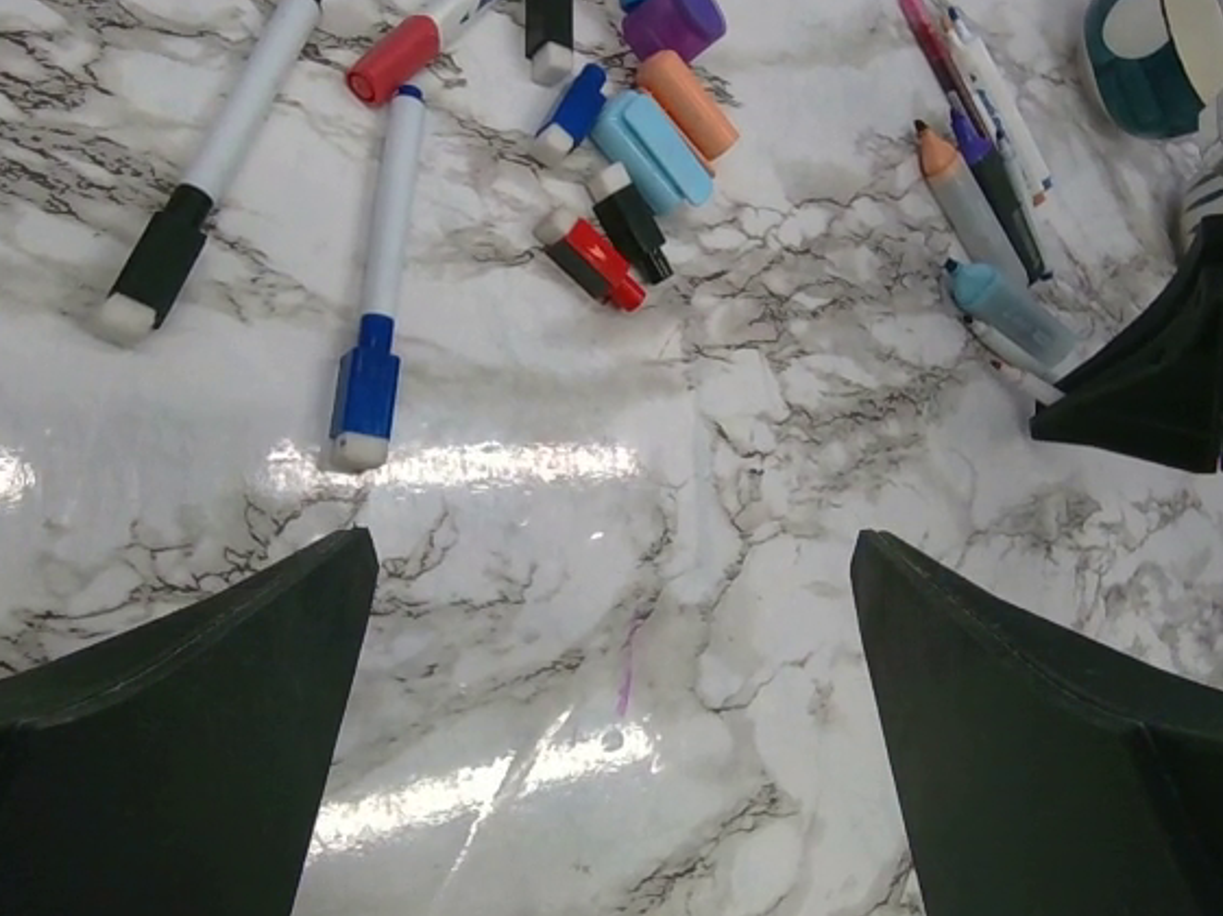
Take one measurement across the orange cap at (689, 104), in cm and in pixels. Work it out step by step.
Actual size ≈ 4.1 cm
Edges: (649, 59), (729, 149)
Size in pixels = √((729 − 649)² + (149 − 59)²) = 120 px
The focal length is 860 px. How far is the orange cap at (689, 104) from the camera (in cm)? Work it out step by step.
Depth = focal length × actual size / size in pixels = 860 × 4.1 / 120 = 29.4 cm
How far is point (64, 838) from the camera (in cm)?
7.1
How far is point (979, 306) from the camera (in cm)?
40.8
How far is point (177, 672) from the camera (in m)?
0.088
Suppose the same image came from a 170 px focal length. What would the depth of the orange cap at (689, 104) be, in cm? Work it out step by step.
Depth = focal length × actual size / size in pixels = 170 × 4.1 / 120 = 5.8 cm
